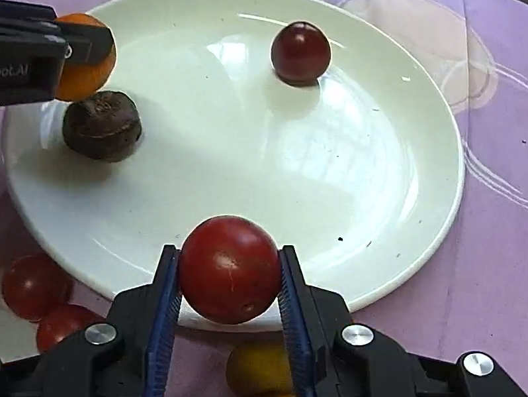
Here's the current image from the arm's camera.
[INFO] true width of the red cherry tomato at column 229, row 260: 3 centimetres
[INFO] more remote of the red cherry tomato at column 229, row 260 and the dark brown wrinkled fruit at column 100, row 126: The dark brown wrinkled fruit
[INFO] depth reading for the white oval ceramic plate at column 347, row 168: 22 centimetres
